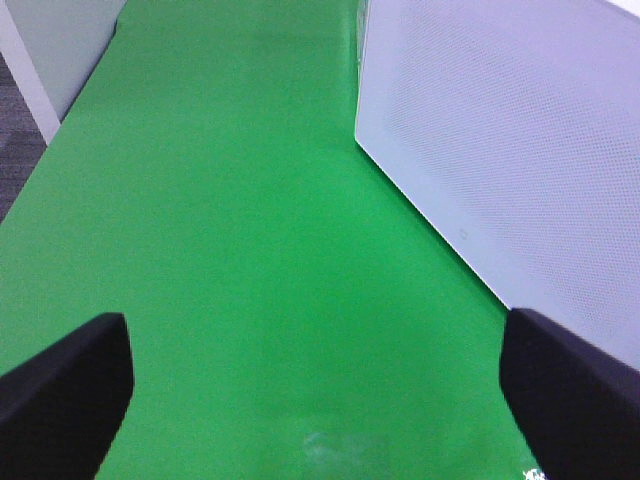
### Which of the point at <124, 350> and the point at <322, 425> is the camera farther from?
point at <322, 425>

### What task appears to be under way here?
No clear task can be made out, as the gripper is just over a green surface and isn't visibly holding anything.

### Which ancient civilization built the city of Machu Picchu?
The Inca built Machu Picchu.

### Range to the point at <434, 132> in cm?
41.3

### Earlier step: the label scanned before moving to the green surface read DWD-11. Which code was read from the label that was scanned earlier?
The scanned label read DWD-11.

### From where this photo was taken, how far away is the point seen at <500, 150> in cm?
35.0

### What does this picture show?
A flat green surface lies beside a large pale panel, with two dark rounded shapes of the gripper at the lower corners.

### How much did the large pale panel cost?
The photo can't tell us what the panel cost.

